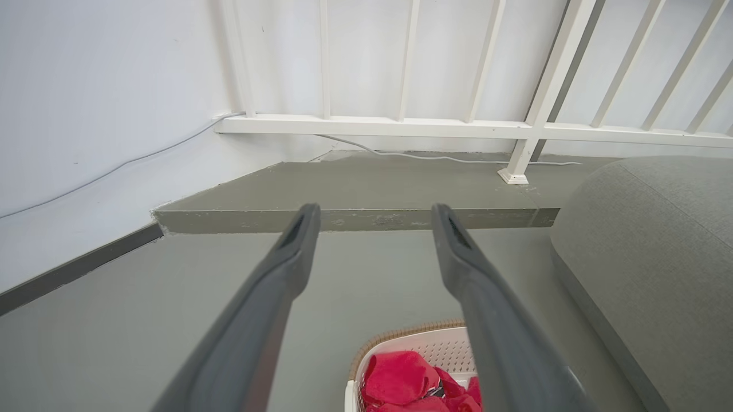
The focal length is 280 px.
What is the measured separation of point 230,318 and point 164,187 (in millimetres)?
755

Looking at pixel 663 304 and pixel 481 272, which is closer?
pixel 481 272

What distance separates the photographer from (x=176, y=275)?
619 mm

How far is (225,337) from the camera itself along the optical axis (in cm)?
6.1

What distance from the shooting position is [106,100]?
1.682 ft

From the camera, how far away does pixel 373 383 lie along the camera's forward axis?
38.1 cm

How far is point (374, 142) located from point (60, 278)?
886 millimetres

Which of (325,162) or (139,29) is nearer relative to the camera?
(139,29)

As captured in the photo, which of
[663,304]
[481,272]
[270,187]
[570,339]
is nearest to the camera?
[481,272]

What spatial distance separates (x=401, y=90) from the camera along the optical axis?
2.308 feet

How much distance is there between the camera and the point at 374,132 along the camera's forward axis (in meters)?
0.738

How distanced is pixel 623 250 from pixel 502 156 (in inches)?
24.80

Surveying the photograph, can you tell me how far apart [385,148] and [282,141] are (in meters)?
0.357

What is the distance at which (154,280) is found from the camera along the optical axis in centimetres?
60.4

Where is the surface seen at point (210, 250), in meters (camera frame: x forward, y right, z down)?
(0.683, -0.381, 0.131)

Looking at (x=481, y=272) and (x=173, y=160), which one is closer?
(x=481, y=272)

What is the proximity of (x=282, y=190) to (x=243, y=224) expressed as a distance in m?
0.134

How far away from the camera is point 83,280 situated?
0.590m

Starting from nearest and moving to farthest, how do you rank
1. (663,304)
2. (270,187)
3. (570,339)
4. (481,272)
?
(481,272) < (663,304) < (570,339) < (270,187)

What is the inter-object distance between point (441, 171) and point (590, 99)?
0.587 metres

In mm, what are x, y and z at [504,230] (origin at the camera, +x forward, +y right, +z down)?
(794, 394, 94)

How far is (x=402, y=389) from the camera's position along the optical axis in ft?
1.249

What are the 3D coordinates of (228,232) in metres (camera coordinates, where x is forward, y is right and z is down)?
(0.728, -0.357, 0.092)
